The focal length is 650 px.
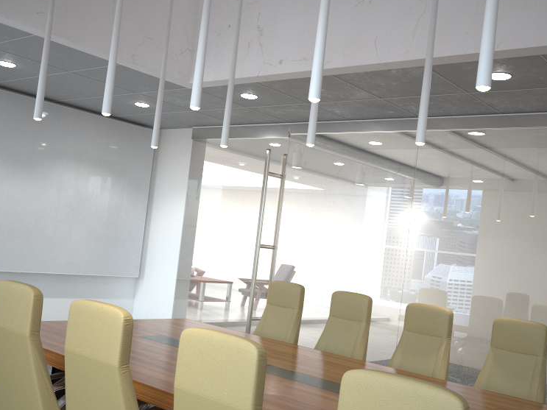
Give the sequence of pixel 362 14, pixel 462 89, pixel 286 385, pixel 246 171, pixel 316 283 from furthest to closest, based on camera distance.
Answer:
pixel 246 171 → pixel 316 283 → pixel 462 89 → pixel 362 14 → pixel 286 385

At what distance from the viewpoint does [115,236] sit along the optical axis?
10410 mm

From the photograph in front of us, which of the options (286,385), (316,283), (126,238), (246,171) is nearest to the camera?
(286,385)

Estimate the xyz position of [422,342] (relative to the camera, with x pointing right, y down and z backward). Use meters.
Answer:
(1.30, 1.20, -5.69)

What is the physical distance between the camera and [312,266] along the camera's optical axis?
28.7ft

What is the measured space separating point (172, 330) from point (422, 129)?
9.34ft

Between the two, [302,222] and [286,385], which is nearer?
[286,385]

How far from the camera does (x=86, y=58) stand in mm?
6914

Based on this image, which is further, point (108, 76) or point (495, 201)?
point (495, 201)

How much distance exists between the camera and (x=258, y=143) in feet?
31.5

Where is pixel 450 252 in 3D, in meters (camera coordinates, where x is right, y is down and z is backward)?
(2.04, 0.55, -7.53)

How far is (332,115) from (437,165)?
4.99ft

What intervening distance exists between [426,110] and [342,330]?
7.85 ft

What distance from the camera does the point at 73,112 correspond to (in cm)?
972

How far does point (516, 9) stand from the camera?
5.15m

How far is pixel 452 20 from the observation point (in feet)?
18.0

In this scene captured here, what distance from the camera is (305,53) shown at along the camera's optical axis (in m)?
6.43

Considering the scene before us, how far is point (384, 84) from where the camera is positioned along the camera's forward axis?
21.7 feet

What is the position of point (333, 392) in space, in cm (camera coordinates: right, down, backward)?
(37, 118, -407)

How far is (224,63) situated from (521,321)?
4.01 metres

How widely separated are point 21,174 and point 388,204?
16.7 feet

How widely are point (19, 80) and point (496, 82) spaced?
19.2 feet

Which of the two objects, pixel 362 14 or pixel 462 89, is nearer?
pixel 362 14
